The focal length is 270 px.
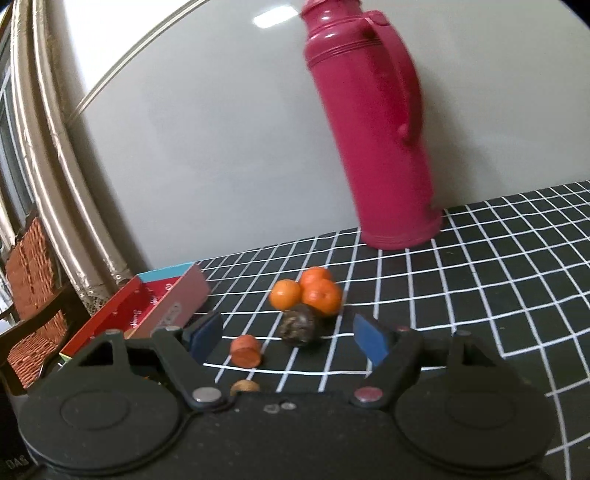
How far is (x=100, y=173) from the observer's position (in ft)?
2.145

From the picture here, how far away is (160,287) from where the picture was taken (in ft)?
1.602

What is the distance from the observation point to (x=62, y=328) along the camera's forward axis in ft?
2.483

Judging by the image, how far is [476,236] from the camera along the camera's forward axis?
30.5 cm

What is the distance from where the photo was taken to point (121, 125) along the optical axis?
554 mm

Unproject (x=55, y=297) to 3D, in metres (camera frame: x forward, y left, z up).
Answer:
(0.637, 0.744, -0.145)

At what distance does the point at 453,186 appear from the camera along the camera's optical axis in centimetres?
39.9

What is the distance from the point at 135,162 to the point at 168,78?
23.3cm

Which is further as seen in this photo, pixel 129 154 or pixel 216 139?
pixel 129 154

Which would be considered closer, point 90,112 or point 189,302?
point 189,302

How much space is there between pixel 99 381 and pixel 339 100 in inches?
13.93

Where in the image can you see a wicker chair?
(29, 295)

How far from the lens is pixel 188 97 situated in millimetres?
474

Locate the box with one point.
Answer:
(147, 310)

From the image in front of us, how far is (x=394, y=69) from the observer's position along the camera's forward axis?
0.257 metres

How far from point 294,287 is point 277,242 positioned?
0.885ft

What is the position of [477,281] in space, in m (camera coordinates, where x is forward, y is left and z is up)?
(0.241, -0.203, -0.031)

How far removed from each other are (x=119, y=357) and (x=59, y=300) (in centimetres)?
90.2
